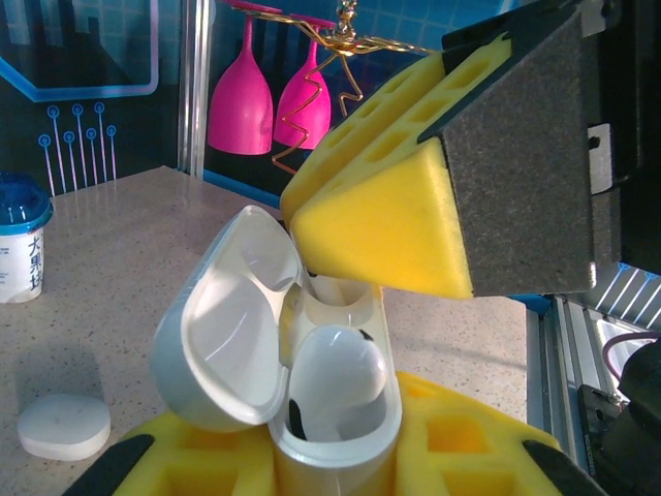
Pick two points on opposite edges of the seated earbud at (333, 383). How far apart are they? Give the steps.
True span ≈ 1.5 cm
Opposite edges: (289, 383), (384, 383)
Span in the image = 384 - 289 = 95 px
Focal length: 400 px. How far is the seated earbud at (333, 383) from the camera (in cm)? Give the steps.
Depth = focal length * true span / span in the image = 400 * 1.5 / 95 = 6.3 cm
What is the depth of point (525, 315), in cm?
57.7
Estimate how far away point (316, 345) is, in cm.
6.3
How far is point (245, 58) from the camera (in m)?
0.479
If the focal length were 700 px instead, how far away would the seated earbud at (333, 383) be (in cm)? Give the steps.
Depth = focal length * true span / span in the image = 700 * 1.5 / 95 = 11.1 cm
